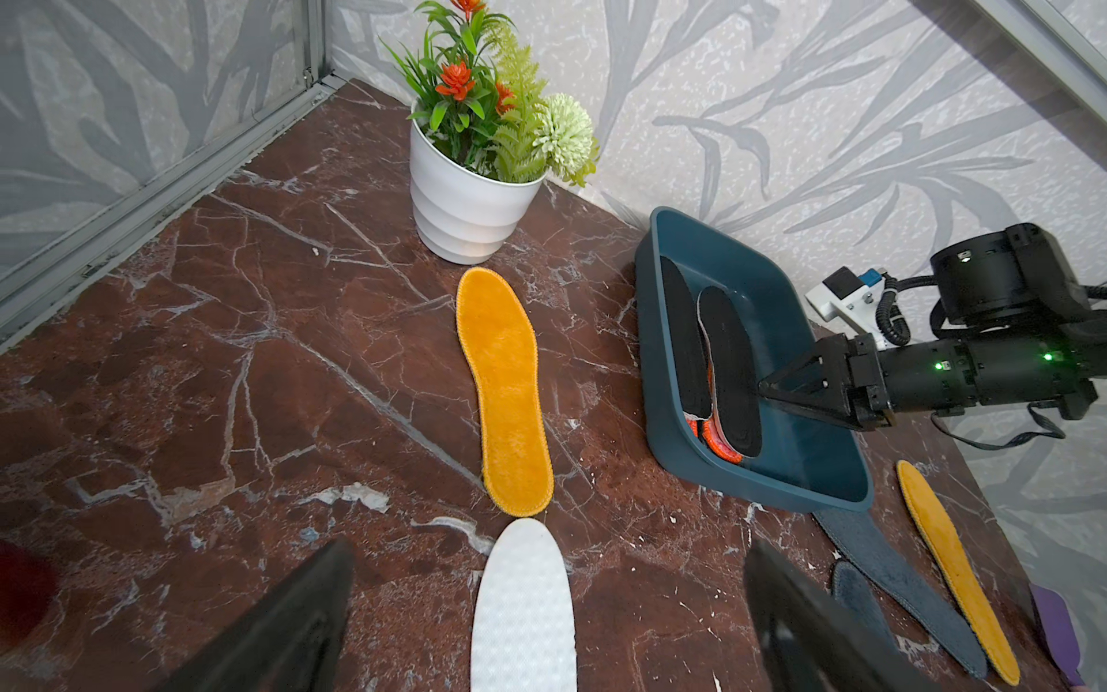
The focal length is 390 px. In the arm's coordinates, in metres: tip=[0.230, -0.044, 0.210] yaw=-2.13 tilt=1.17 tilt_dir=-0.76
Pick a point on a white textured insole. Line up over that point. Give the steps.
White textured insole: pixel (524, 632)
Going straight down, the gripper lands at: (412, 623)
Error right in the image ≈ 0.073 m
Error up in the image ≈ -0.004 m
Image right, in the arm's axes = (cos(yaw), sin(yaw)) = (cos(-2.13), sin(-2.13)) = (-0.531, -0.848)
Image up, in the arm's axes = (-sin(yaw), cos(yaw)) = (0.848, -0.531)
Move = error right * image right + error up * image up = 0.073 * (-0.531, -0.848) + (-0.004) * (0.848, -0.531) = (-0.042, -0.060) m
Goal = tip + move = (0.230, -0.044) + (-0.042, -0.060) = (0.188, -0.104) m
Distance to move = sqrt((-0.042)^2 + (-0.060)^2) = 0.073 m
Lined up before the move (within 0.02 m)? 0.073 >= 0.02, so no
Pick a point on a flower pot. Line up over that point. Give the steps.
Flower pot: pixel (470, 210)
Going straight down, the gripper lands at: (412, 623)
Error right in the image ≈ -0.023 m (as if seen from straight overhead; perspective puts the point's pixel right of the landing spot)
Error up in the image ≈ 0.280 m
Image right, in the arm's axes = (cos(yaw), sin(yaw)) = (cos(-2.13), sin(-2.13)) = (-0.531, -0.848)
Image up, in the arm's axes = (-sin(yaw), cos(yaw)) = (0.848, -0.531)
Move = error right * image right + error up * image up = -0.023 * (-0.531, -0.848) + 0.280 * (0.848, -0.531) = (0.250, -0.129) m
Goal = tip + move = (0.230, -0.044) + (0.250, -0.129) = (0.480, -0.173) m
Distance to move = sqrt(0.250^2 + (-0.129)^2) = 0.281 m
Lined up before the move (within 0.02 m)? 0.281 >= 0.02, so no
